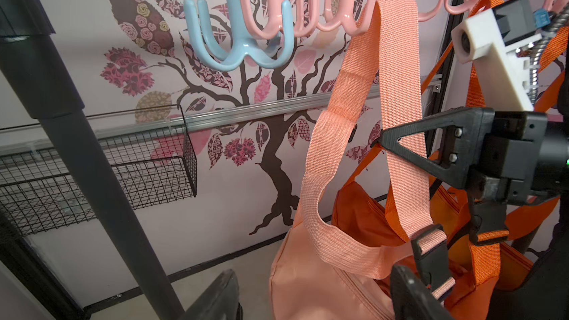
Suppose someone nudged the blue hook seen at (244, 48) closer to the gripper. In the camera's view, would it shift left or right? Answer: Right
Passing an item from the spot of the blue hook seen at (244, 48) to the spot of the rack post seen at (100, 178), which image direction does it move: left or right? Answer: Left
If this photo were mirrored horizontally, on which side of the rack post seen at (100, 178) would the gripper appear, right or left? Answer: Left
